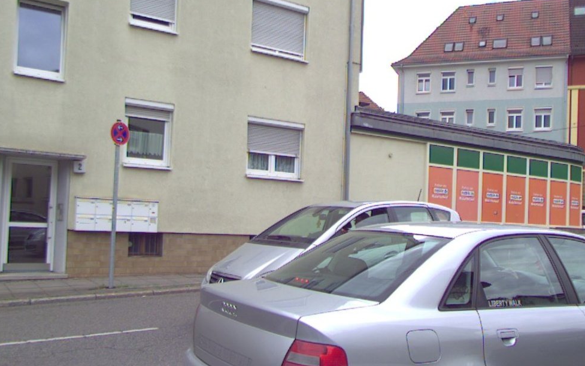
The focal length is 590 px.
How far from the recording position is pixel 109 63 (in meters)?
12.4

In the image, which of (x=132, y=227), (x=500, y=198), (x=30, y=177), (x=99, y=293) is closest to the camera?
(x=99, y=293)

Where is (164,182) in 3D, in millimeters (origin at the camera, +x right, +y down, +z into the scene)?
(-2813, -3, 13034)

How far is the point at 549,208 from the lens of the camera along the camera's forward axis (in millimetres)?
20550

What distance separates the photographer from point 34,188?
52.6 feet

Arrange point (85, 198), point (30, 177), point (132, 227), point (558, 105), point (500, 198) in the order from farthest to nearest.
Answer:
point (558, 105)
point (500, 198)
point (30, 177)
point (132, 227)
point (85, 198)

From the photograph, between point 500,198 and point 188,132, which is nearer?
point 188,132

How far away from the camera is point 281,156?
591 inches

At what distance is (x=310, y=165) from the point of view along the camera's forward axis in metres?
15.1

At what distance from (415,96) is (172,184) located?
4291cm

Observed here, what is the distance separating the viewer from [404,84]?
176ft

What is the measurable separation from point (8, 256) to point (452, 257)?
10941 millimetres

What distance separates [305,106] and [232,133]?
2199mm

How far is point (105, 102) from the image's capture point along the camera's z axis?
12.4 meters

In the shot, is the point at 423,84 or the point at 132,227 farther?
the point at 423,84

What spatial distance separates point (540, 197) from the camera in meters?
20.3

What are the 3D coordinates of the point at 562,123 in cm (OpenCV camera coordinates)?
(2221, -466, 4846)

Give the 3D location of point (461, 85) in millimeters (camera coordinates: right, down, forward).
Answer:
(14776, -8099, 51669)

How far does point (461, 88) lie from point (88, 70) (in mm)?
44140

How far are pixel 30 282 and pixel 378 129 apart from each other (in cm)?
979

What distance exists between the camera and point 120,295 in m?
9.89

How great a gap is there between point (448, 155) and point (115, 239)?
10249mm

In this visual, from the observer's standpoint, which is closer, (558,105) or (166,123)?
(166,123)
